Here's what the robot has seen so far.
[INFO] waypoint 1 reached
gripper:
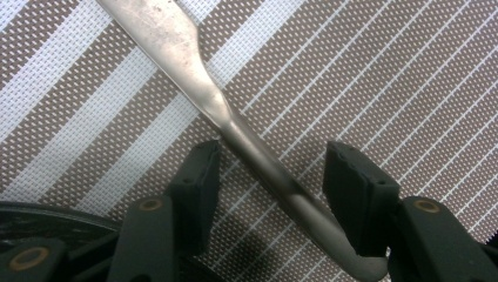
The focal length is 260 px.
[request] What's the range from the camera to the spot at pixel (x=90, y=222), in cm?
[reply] approx. 7.1 cm
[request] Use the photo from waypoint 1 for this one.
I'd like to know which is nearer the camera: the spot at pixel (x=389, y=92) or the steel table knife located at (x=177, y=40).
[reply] the steel table knife located at (x=177, y=40)
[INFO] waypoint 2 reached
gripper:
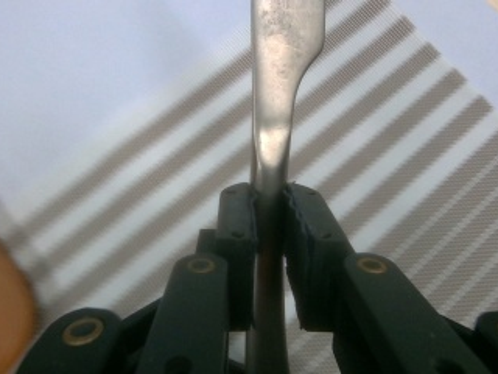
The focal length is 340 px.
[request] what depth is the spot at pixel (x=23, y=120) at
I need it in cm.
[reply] approx. 20.2 cm
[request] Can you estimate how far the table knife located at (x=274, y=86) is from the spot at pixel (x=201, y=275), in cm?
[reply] approx. 5.1 cm
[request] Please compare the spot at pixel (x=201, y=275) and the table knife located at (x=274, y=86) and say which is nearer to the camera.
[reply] the spot at pixel (x=201, y=275)
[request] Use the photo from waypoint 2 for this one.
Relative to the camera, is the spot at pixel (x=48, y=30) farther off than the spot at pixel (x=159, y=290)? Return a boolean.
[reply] true
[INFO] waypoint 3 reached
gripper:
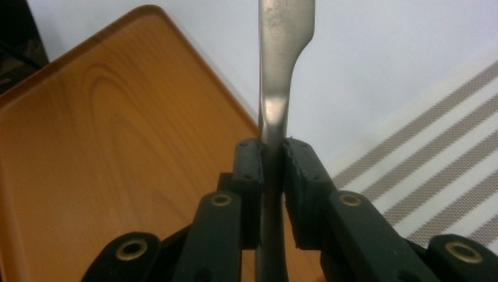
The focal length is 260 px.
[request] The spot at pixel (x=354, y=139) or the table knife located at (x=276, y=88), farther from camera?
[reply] the spot at pixel (x=354, y=139)
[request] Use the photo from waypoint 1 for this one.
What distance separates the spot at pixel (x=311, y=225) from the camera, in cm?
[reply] approx. 10.8 cm
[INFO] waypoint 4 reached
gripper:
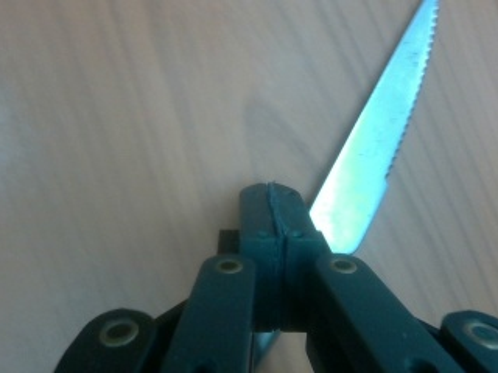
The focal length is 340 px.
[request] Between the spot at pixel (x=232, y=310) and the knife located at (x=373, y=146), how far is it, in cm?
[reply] approx. 8.2 cm
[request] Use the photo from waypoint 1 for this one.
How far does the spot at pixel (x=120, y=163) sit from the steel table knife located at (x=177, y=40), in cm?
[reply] approx. 5.3 cm
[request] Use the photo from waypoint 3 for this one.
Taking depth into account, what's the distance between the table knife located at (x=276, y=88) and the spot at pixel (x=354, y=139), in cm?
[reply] approx. 17.5 cm
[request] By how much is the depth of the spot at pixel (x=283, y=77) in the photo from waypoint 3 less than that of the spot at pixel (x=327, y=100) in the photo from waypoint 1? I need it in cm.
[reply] 2.9 cm
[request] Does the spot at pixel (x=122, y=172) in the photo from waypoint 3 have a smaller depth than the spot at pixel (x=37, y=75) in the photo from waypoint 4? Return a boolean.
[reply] false
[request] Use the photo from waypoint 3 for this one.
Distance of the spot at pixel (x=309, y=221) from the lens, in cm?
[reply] approx. 7.2 cm
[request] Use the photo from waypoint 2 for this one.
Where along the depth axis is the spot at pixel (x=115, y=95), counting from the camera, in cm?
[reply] approx. 20.7 cm
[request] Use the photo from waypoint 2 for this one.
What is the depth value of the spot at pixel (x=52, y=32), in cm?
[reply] approx. 21.4 cm
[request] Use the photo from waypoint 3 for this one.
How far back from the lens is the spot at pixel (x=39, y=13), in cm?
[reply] approx. 37.6 cm
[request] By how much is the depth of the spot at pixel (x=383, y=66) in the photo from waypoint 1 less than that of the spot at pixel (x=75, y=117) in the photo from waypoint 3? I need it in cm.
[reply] 18.1 cm
